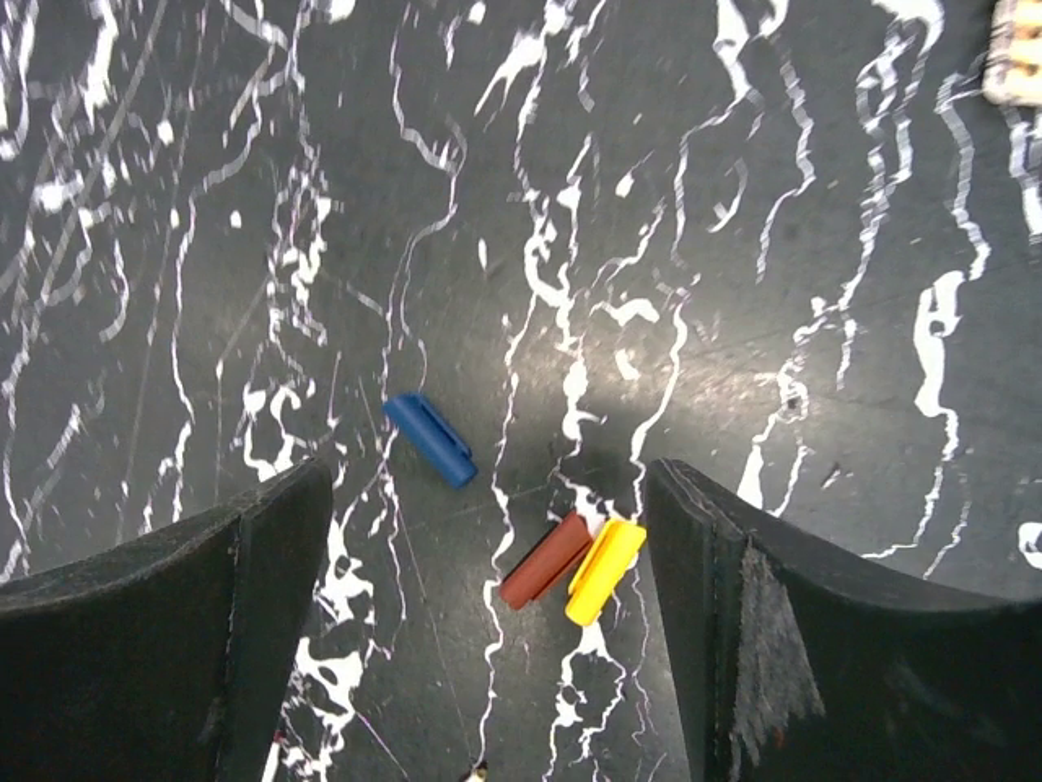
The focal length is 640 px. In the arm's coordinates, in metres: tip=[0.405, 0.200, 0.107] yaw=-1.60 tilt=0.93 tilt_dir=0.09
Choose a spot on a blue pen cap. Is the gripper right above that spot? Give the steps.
Blue pen cap: at (411, 411)
Where the gripper would land: (530, 450)
Offset right in the image ≈ -0.043 m
Offset up in the image ≈ 0.015 m
Image right, in the arm's axes = (cos(yaw), sin(yaw)) = (cos(-1.60), sin(-1.60)) = (-0.029, -1.000)
Image up, in the arm's axes = (-sin(yaw), cos(yaw)) = (1.000, -0.029)
Move = offset right × image right + offset up × image up = -0.043 × (-0.029, -1.000) + 0.015 × (1.000, -0.029) = (0.016, 0.043) m
Goal = tip + move = (0.405, 0.200) + (0.016, 0.043) = (0.421, 0.243) m
Distance to move = √(0.016² + 0.043²) = 0.046 m
Lined up (within 0.02 m)? 0.046 ≥ 0.02, so no
